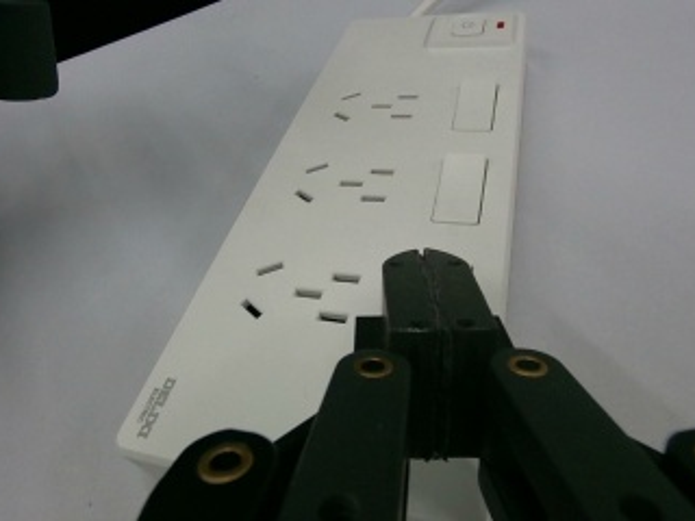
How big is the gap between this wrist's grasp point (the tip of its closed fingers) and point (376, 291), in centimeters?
1.6

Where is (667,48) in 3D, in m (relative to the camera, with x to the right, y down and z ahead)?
(0.149, -0.099, 0.208)

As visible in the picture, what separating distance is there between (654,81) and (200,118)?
0.710 ft

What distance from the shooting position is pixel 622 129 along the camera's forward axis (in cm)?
18.1

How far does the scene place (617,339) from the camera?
12.7cm

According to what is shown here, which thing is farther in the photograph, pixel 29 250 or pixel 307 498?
pixel 29 250

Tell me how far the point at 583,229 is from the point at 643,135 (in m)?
0.06

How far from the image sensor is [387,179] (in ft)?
0.50

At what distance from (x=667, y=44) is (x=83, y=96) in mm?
320

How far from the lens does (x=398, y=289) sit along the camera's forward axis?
0.287ft

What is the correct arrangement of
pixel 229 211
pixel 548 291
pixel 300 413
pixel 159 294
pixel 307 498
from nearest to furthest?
pixel 307 498
pixel 300 413
pixel 548 291
pixel 159 294
pixel 229 211

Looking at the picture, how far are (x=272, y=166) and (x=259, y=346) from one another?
2.88 inches

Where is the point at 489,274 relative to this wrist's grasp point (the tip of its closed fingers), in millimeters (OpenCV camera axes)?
(20, -3, 7)

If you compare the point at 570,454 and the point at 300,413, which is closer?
the point at 570,454

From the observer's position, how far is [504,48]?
0.19 meters

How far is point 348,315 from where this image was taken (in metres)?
0.12

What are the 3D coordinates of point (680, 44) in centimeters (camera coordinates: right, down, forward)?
(15.6, -10.1, 20.9)

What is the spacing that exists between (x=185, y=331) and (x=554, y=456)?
0.10m

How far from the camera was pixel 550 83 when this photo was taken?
210mm

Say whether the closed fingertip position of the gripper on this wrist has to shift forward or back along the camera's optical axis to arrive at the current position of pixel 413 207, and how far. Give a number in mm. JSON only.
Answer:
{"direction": "forward", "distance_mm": 30}

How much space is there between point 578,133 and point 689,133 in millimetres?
40

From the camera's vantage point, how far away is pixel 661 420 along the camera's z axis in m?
0.11

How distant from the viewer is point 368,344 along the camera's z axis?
0.09 metres

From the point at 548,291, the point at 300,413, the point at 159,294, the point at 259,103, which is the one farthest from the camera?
the point at 259,103

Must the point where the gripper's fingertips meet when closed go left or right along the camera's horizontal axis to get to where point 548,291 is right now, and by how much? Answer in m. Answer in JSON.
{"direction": "right", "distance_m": 0.045}

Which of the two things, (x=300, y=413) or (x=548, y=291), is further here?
(x=548, y=291)

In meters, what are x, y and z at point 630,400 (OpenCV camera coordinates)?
(0.073, 0.036, 0.116)
